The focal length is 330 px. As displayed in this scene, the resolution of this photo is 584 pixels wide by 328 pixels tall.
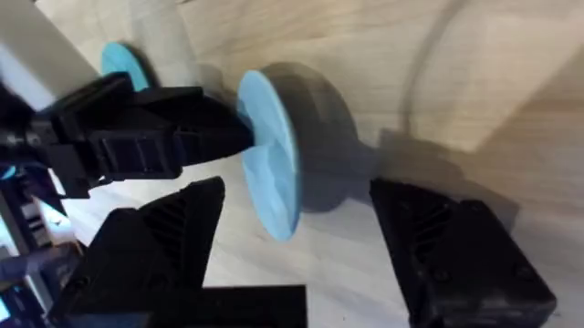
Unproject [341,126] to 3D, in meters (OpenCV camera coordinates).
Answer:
(0.028, -0.021, 0.208)

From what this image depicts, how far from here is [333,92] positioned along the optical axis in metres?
0.20

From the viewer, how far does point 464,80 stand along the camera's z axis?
0.507 ft

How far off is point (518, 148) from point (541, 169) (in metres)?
0.01

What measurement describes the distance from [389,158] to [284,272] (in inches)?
6.59

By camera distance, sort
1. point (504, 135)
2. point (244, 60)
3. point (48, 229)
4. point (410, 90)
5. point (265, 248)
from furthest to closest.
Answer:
point (48, 229) → point (265, 248) → point (244, 60) → point (410, 90) → point (504, 135)

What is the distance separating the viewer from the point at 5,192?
1.71 metres

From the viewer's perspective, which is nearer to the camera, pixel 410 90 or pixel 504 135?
pixel 504 135

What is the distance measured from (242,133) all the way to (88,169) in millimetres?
104

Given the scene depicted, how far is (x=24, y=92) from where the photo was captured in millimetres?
217

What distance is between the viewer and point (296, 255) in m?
0.29

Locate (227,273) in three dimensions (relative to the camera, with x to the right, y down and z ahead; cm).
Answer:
(-7.9, 13.3, 38.4)

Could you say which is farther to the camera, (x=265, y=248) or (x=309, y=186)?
(x=265, y=248)

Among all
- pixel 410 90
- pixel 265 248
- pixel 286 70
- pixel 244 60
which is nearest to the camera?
pixel 410 90

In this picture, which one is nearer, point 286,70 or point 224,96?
point 286,70

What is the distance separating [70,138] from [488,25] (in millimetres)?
238

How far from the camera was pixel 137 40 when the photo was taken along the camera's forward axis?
0.34 meters

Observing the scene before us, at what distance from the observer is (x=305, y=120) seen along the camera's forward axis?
22.7 centimetres

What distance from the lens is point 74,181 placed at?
223mm

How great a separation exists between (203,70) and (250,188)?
107mm

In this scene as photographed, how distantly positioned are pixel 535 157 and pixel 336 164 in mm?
109

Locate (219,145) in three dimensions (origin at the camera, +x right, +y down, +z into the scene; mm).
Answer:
(-54, -10, 236)

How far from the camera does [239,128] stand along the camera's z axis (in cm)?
24.6
